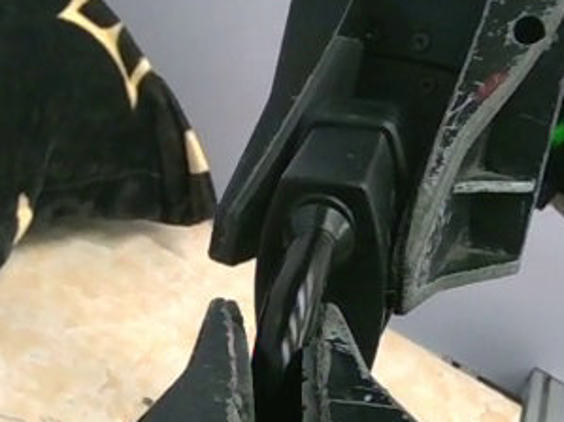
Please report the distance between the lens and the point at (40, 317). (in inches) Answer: 24.4 in, roughly.
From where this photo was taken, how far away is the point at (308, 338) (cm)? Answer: Close to 12.9 cm.
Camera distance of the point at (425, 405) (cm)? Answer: Close to 72.6 cm.
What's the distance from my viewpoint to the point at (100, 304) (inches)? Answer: Looks like 26.2 in.
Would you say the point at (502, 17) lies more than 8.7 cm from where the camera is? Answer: yes
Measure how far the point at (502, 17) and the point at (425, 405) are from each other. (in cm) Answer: Straight line: 57.6 cm.
